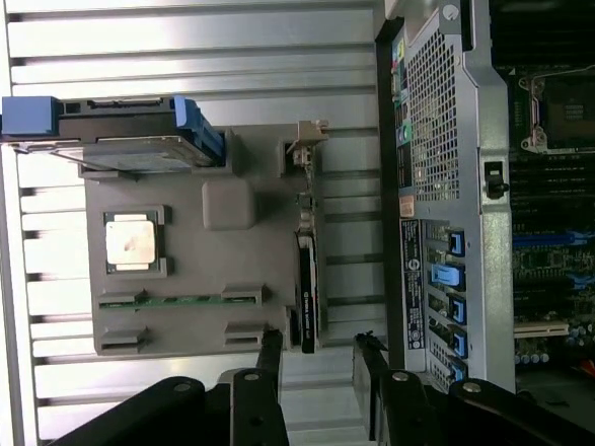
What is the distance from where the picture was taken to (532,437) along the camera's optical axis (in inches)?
3.10

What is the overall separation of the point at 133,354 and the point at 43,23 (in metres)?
0.319

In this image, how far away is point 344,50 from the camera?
0.371 metres

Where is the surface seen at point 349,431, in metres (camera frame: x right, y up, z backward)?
(0.050, -0.202, -0.383)

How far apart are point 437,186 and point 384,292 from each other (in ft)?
0.436

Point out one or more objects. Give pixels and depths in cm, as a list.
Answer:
- gpu (307, 275): 29.6 cm
- tray (251, 250): 37.2 cm
- case (438, 117): 26.1 cm

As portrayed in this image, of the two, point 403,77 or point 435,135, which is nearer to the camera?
point 435,135

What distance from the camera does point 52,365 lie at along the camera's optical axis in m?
0.377

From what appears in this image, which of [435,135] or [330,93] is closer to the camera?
[435,135]

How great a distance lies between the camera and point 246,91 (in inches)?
14.61

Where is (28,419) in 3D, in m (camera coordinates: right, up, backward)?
(-0.255, -0.187, -0.377)

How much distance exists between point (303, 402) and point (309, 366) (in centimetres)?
3.6

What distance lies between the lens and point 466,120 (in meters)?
0.221

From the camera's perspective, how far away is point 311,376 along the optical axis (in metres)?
0.382

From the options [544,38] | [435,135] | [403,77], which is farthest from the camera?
[544,38]

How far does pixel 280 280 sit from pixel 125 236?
0.143m

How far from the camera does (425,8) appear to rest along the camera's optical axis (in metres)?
0.271

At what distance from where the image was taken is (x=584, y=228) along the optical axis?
1.187 ft
